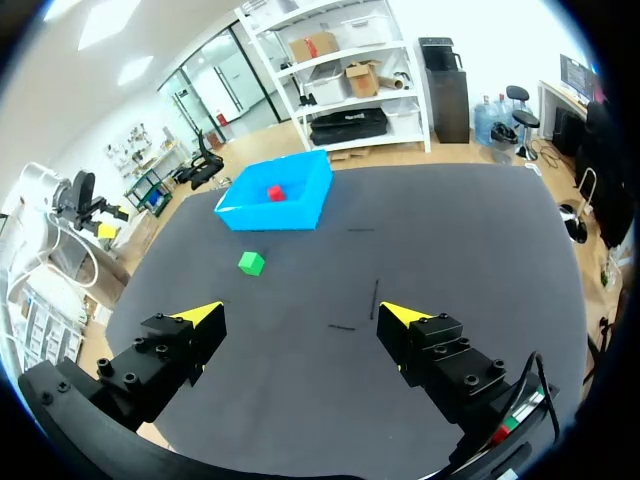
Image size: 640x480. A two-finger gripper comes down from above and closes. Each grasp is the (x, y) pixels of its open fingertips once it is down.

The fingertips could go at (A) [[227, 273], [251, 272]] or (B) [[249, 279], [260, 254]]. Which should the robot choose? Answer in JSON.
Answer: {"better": "B", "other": "finger_hits_object"}

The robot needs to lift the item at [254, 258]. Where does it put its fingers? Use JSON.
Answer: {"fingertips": [[237, 273], [270, 254]]}

